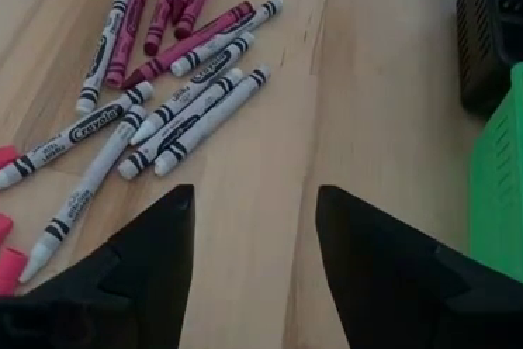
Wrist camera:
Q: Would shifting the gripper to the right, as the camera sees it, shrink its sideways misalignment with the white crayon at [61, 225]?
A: no
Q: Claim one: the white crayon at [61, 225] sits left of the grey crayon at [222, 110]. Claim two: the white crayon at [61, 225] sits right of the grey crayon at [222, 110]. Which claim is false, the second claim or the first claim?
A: the second claim
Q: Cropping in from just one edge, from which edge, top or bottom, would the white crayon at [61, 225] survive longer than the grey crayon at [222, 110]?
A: top
